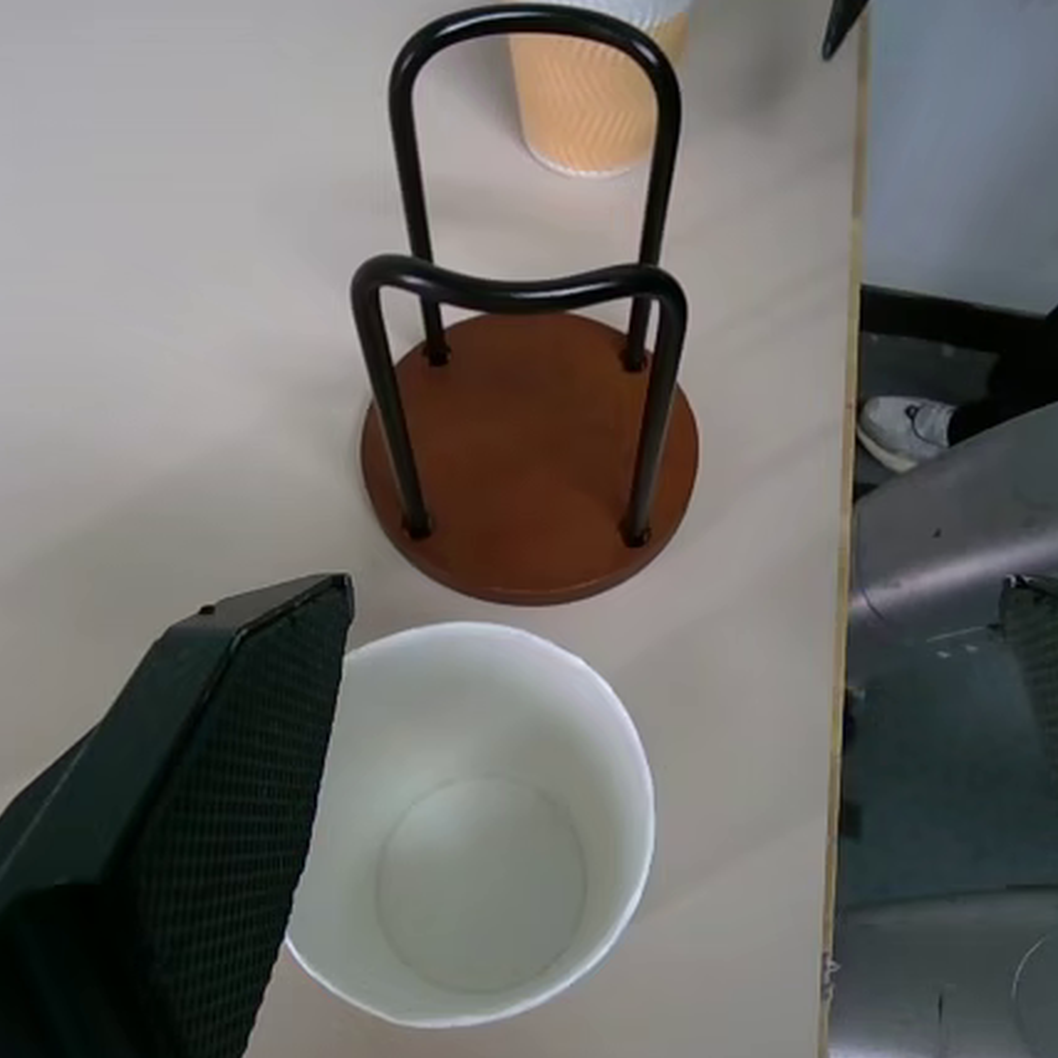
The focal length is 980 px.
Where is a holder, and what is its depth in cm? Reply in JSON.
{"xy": [538, 415], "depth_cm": 31.1}
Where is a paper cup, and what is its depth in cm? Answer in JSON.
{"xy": [479, 861], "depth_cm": 25.4}
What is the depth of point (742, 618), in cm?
29.1
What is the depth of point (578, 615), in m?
0.29
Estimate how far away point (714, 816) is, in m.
0.27
